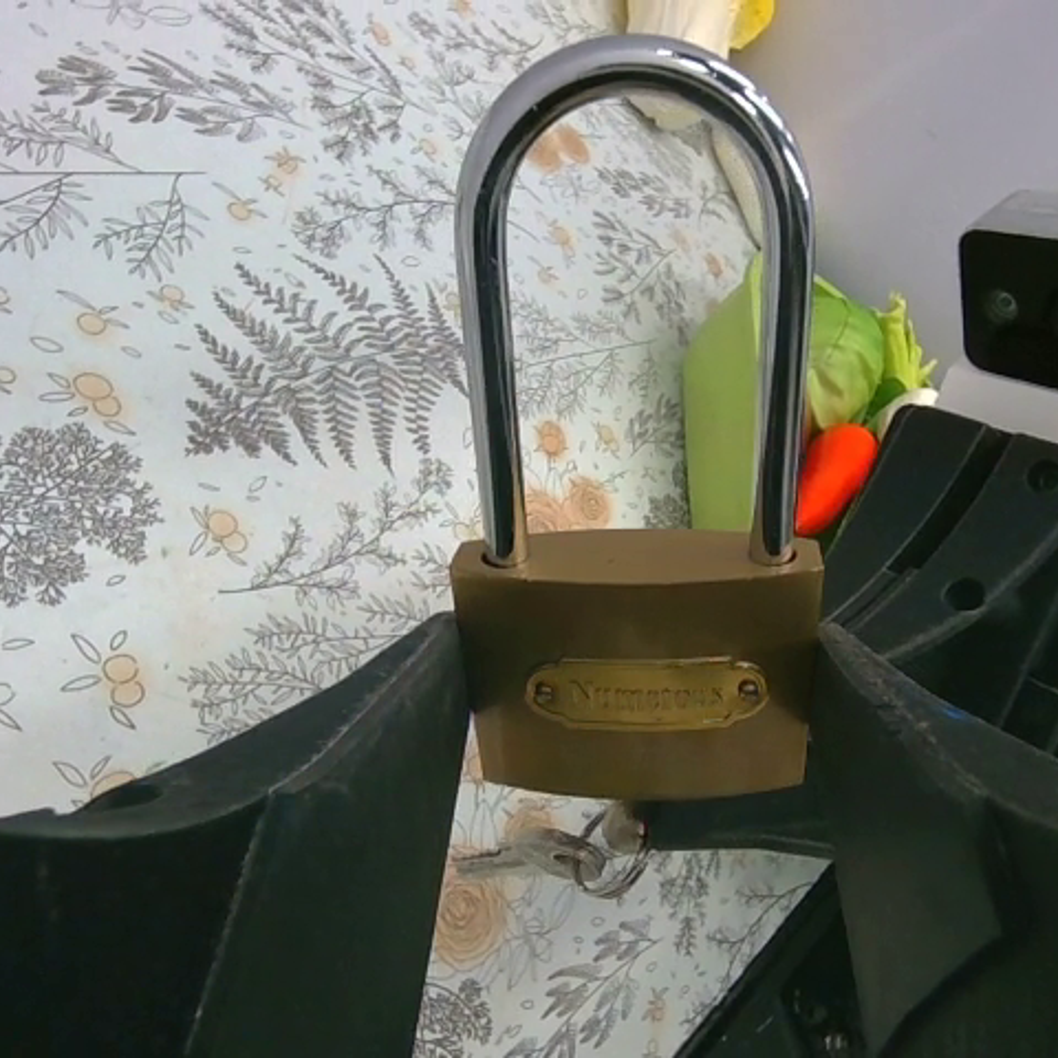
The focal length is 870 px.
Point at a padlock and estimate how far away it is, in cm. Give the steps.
Position in the image: (638, 660)
Edges: (472, 417), (801, 417)
Span in pixels = 801 - 472 = 329 px
Actual span ≈ 4.6 cm
Distance from the camera = focal length · actual span / span in pixels = 870 · 4.6 / 329 = 12.2 cm
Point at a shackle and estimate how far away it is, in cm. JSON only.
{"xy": [600, 67], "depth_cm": 10.1}
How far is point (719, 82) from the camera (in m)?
0.10
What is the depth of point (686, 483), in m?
0.53
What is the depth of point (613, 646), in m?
0.13
